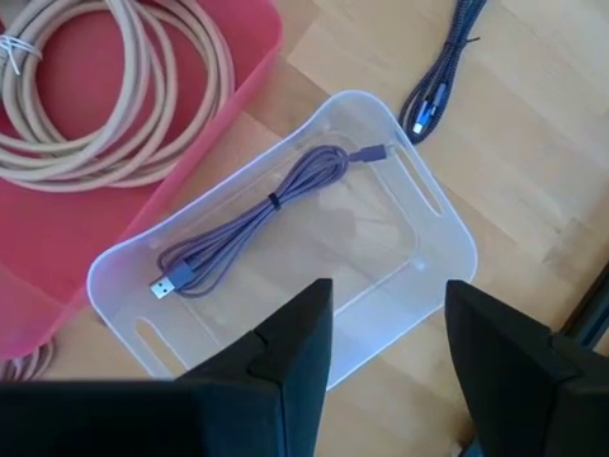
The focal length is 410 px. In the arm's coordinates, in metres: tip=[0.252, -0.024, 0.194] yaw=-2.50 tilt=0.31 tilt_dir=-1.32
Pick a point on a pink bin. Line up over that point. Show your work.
Pink bin: at (31, 236)
Going straight down, the gripper lands at: (335, 229)
Offset right in the image ≈ -0.215 m
Offset up in the image ≈ -0.004 m
Image right, in the arm's axes = (cos(yaw), sin(yaw)) = (cos(-2.50), sin(-2.50)) = (-0.801, -0.598)
Image up, in the arm's axes = (-sin(yaw), cos(yaw)) = (0.598, -0.801)
Move = offset right × image right + offset up × image up = -0.215 × (-0.801, -0.598) + (-0.004) × (0.598, -0.801) = (0.170, 0.132) m
Target = tip + move = (0.252, -0.024) + (0.170, 0.132) = (0.422, 0.108) m
Distance to move = √(0.170² + 0.132²) = 0.215 m
Lined up before moving (within 0.02 m)? 0.215 ≥ 0.02, so no
